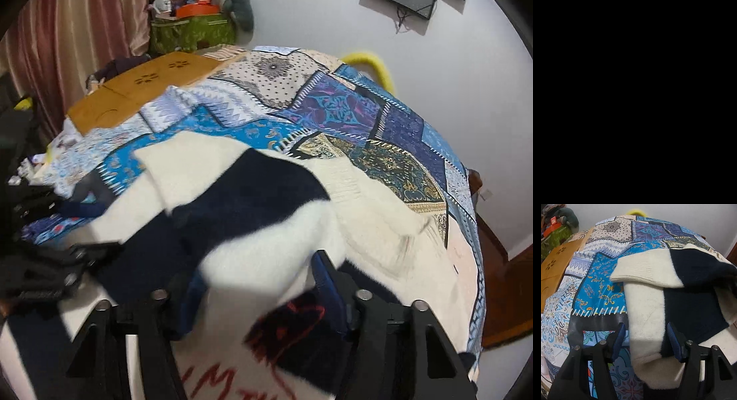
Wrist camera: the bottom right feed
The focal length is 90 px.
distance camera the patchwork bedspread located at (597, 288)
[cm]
18.4 cm
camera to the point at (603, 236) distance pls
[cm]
33.9 cm
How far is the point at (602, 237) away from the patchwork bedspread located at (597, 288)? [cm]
31.8 cm
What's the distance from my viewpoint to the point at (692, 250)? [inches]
5.9 in
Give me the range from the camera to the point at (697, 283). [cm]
12.3 cm
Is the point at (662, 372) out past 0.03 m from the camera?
yes
